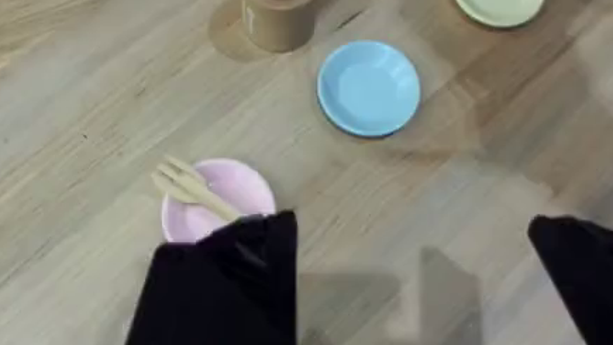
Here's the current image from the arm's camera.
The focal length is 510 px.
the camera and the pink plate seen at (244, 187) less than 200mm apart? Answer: No.
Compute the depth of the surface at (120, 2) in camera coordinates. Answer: Measured from the camera, the surface at (120, 2) is 411mm away.
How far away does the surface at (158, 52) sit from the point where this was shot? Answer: In this image, the depth of the surface at (158, 52) is roughly 401mm.
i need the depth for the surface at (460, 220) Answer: Relative to the camera, the surface at (460, 220) sits at a depth of 382mm.
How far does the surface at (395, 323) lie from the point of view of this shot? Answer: The depth of the surface at (395, 323) is 356mm.
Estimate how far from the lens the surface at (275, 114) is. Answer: The distance between the lens and the surface at (275, 114) is 393mm.
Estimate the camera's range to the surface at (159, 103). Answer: The distance between the lens and the surface at (159, 103) is 388mm.
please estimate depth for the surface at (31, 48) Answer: The surface at (31, 48) is at a depth of 393mm.
